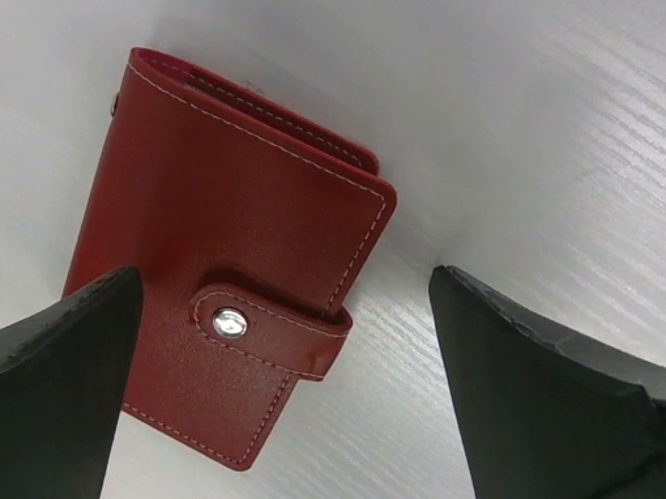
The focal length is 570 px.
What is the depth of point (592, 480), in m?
0.070
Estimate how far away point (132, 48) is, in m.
0.149
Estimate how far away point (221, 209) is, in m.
0.147
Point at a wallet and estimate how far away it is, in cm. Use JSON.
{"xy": [244, 201], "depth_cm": 14.5}
